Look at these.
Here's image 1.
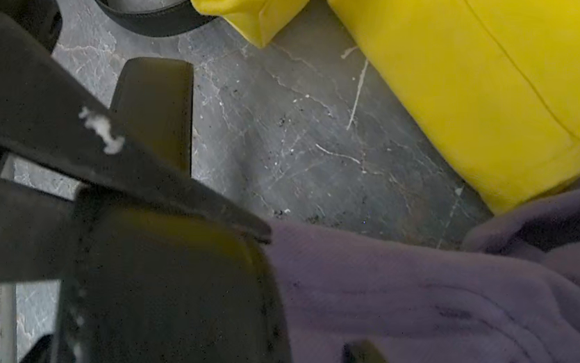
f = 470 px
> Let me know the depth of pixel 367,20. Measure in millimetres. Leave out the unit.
346
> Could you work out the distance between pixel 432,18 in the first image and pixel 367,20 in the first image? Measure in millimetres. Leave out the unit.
43
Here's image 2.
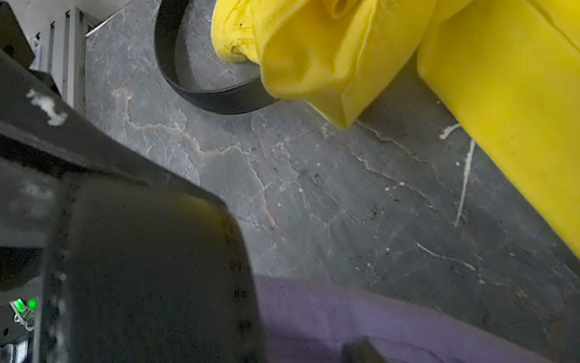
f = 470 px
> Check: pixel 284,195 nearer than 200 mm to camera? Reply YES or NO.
NO.
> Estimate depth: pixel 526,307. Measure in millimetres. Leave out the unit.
276
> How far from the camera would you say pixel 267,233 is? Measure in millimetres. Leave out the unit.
349
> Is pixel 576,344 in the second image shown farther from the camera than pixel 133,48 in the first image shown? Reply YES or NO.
NO.
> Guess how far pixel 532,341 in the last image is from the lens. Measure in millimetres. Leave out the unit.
269
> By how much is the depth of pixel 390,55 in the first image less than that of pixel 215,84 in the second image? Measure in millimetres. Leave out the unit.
93
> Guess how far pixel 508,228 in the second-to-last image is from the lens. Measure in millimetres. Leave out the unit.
279
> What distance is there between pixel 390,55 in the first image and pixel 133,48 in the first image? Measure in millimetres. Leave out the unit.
230
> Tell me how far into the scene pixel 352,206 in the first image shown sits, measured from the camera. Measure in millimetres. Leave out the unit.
320
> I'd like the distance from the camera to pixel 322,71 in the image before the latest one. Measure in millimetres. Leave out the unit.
352
